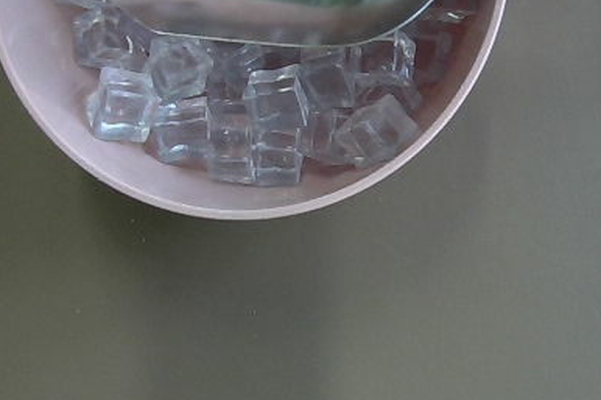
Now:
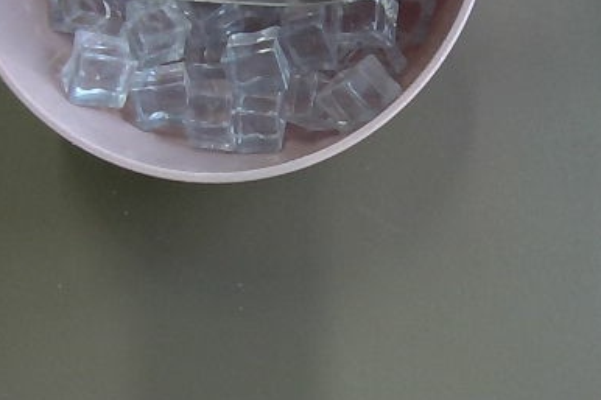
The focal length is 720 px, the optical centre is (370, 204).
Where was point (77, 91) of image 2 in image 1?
[102, 125]
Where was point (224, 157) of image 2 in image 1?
[243, 191]
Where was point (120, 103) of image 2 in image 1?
[143, 137]
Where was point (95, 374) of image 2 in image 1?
[110, 399]
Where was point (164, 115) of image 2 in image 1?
[185, 148]
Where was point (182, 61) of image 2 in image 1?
[204, 96]
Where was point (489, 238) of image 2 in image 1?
[500, 270]
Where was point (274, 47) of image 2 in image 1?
[295, 85]
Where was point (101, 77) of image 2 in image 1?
[125, 112]
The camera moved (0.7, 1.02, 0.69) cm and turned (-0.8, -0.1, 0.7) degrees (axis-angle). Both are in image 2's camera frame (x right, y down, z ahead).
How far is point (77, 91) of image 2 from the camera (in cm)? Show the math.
In image 1: (102, 125)
Lens distortion: small
Corrected for the turn = (102, 125) rotated by (0.8, 0.1, -0.7) degrees = (102, 118)
Parallax in y = 118 − 91 = 27 px
Pixels from centre = 118 − 204 = -86 px
Depth = (focal length × move down − pixels from centre × move ahead) / parallax = (720 × 1.02 − (-86) × 0.69) / 27 = (734.4 − (-59.34)) / 27 = 793.74 / 27 = 29.4 cm
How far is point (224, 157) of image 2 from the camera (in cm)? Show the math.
In image 1: (243, 191)
Lens distortion: small
Corrected for the turn = (243, 191) rotated by (0.8, 0.1, -0.7) degrees = (244, 182)
Parallax in y = 182 − 157 = 25 px
Pixels from centre = 182 − 204 = -22 px
Depth = (focal length × move down − pixels from centre × move ahead) / parallax = (720 × 1.02 − (-22) × 0.69) / 25 = (734.4 − (-15.18)) / 25 = 749.58 / 25 = 30.0 cm
